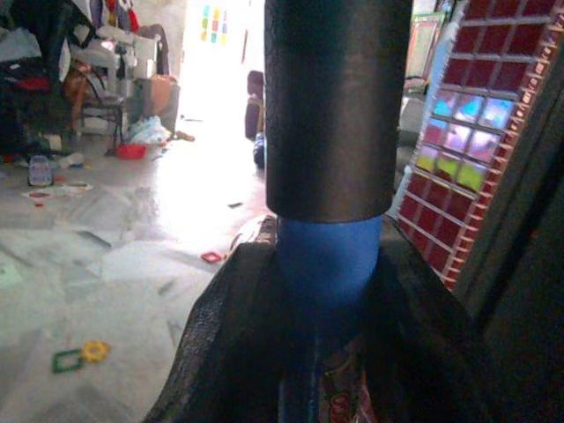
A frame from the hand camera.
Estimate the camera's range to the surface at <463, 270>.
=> about 0.569 m
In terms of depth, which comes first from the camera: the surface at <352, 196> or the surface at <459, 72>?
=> the surface at <352, 196>
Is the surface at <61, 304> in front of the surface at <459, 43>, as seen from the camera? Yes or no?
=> no
